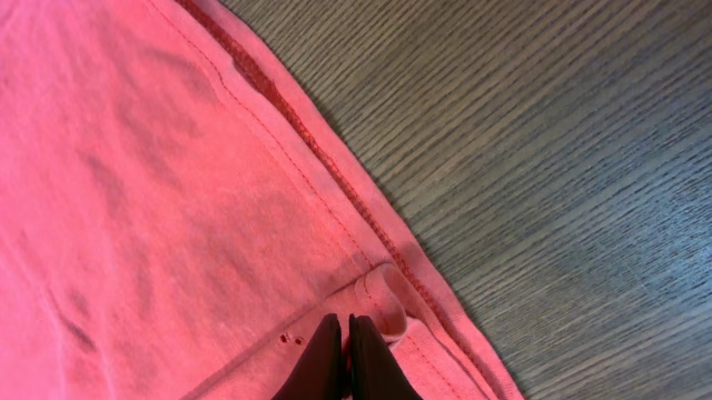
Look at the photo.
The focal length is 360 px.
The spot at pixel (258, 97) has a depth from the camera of 14.6 cm.
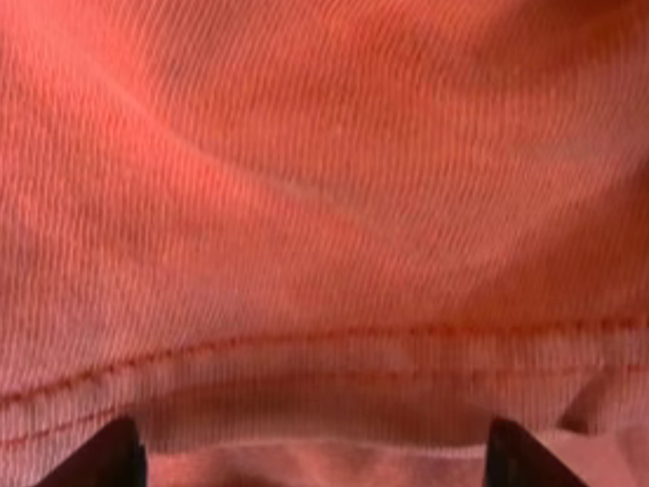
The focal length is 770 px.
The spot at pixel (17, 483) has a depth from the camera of 8.8 cm.
